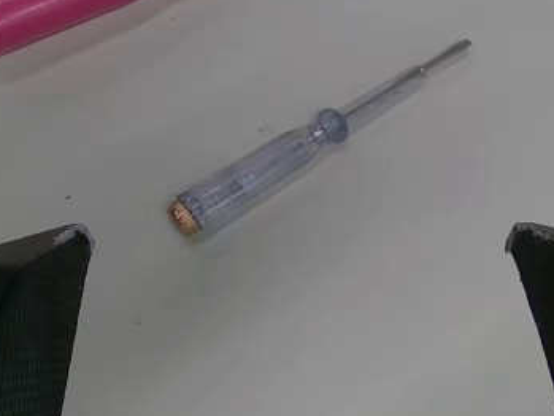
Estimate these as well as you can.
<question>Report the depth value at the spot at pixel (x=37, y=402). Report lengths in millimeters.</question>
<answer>From where the picture was taken, the spot at pixel (x=37, y=402) is about 76 millimeters away.</answer>
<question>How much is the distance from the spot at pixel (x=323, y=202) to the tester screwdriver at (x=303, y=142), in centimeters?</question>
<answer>The distance of the spot at pixel (x=323, y=202) from the tester screwdriver at (x=303, y=142) is about 2.4 centimeters.</answer>
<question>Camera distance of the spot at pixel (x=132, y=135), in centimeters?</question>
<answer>Along the camera's viewing axis, the spot at pixel (x=132, y=135) is 22.3 centimeters out.</answer>
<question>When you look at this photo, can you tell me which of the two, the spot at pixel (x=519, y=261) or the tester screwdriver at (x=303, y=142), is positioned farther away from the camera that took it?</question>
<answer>Between the spot at pixel (x=519, y=261) and the tester screwdriver at (x=303, y=142), the greater distance from the camera belongs to the tester screwdriver at (x=303, y=142).</answer>
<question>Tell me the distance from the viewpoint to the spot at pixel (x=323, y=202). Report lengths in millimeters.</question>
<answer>The range from the camera to the spot at pixel (x=323, y=202) is 236 millimeters.</answer>
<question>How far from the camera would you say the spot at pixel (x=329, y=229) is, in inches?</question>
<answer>The spot at pixel (x=329, y=229) appears at a camera distance of 9.2 inches.</answer>
